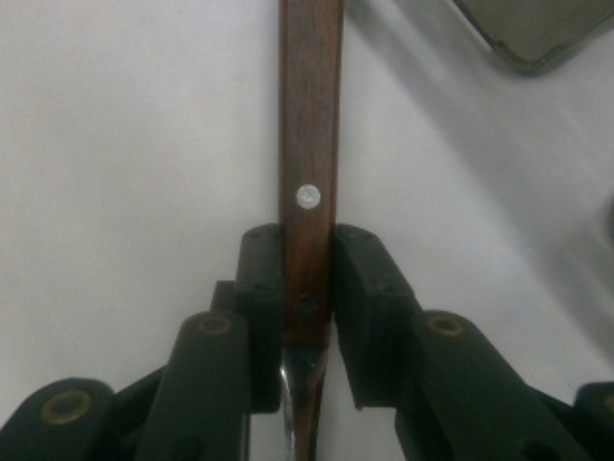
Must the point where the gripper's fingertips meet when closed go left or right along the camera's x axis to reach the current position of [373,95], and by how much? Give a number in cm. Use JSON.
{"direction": "right", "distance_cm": 1.9}

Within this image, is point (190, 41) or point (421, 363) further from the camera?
point (190, 41)

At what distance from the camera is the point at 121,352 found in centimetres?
11.3

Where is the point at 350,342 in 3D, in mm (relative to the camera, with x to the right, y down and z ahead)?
(8, 21, 80)

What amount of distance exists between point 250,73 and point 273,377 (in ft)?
0.269

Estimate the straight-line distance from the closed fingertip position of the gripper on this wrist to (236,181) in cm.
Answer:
2.9

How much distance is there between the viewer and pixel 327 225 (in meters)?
0.090

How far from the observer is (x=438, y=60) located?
4.59 inches

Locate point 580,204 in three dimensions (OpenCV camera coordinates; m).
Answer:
(0.072, -0.007, 0.116)

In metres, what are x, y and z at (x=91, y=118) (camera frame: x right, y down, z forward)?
(-0.062, -0.032, 0.114)

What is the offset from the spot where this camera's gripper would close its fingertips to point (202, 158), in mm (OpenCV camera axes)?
(-28, -29, 2)

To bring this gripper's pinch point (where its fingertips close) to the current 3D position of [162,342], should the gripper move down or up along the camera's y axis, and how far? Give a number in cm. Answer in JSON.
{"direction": "down", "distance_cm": 2.3}

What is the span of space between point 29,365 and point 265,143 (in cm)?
9.3

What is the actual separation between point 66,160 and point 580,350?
15.0cm

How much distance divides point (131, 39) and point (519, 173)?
114 millimetres

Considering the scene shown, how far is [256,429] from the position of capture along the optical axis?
98 millimetres

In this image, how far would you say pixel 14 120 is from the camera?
0.372 feet

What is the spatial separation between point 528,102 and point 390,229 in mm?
50

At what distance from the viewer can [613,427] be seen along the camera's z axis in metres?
0.054

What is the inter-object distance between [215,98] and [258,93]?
12 mm

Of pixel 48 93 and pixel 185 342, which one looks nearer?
pixel 185 342

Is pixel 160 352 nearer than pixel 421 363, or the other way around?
pixel 421 363

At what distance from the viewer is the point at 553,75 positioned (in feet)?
0.384

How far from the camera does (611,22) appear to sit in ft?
0.379

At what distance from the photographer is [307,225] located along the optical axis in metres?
0.089
